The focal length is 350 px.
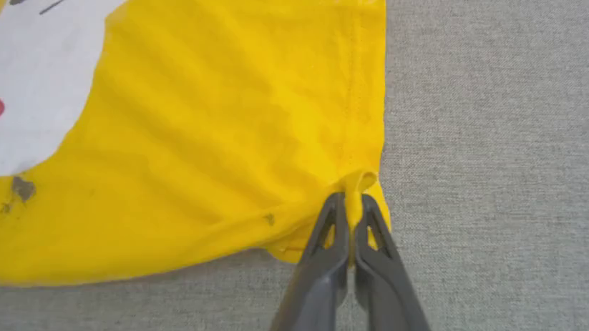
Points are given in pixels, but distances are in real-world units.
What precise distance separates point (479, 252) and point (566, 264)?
3.3 centimetres

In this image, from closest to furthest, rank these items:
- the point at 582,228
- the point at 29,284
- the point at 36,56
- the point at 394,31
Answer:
the point at 582,228, the point at 29,284, the point at 394,31, the point at 36,56

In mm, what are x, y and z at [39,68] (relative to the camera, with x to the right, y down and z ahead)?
(-127, -49, 189)

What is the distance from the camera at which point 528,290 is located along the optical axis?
0.116 m

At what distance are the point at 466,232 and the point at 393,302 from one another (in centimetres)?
7.6

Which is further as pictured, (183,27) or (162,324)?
(183,27)

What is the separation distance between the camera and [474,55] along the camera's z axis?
160mm

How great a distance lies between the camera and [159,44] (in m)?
0.184

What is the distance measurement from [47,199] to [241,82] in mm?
95

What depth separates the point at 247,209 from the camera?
141 mm

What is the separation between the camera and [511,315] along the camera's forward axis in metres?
0.114

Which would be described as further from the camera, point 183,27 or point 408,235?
point 183,27

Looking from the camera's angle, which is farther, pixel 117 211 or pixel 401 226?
pixel 117 211

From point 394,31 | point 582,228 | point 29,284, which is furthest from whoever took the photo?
point 394,31

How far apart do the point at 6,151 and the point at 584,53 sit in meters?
0.276

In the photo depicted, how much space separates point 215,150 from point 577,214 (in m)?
0.149

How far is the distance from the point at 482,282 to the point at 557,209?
45 millimetres

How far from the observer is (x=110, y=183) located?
15.6 centimetres

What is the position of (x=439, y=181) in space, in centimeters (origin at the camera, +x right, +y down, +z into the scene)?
(5.8, 0.7, 13.5)

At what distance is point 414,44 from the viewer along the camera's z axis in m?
0.166

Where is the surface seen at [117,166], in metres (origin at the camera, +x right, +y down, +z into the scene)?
(-0.075, 0.001, 0.159)

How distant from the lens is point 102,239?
0.147m

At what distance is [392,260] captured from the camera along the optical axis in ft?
0.251
